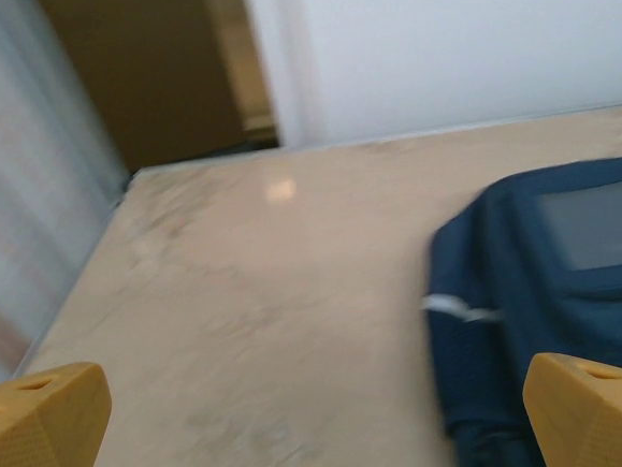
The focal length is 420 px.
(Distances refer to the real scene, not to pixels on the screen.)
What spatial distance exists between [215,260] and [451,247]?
0.220 meters

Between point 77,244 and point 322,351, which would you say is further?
point 77,244

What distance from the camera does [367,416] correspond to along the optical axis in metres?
0.272

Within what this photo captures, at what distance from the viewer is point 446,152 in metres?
0.476

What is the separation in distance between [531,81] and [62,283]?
2.065ft

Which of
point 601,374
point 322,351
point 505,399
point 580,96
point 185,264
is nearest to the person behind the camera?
point 601,374

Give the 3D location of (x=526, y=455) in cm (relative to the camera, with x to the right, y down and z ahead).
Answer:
(10.6, 11.0, 20.7)

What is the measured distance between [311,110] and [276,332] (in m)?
0.354

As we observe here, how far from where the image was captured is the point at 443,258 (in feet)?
1.009

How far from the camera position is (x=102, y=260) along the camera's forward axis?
0.438 m

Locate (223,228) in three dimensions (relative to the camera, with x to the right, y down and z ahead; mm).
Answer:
(-92, -6, 444)

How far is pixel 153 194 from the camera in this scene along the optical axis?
20.41 inches

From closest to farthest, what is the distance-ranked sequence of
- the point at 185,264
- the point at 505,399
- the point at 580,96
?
the point at 505,399, the point at 185,264, the point at 580,96

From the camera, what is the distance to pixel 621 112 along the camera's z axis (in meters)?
0.476

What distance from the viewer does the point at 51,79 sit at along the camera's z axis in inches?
18.38

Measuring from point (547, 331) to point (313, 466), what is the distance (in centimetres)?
15.7

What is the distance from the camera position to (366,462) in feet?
0.826

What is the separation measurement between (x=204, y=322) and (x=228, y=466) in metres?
0.120

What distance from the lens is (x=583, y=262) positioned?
252 mm

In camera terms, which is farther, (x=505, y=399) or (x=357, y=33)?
(x=357, y=33)

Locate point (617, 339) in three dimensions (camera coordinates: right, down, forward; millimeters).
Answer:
(150, 52, 205)

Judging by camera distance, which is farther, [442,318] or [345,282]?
[345,282]

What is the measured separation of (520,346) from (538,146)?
305mm
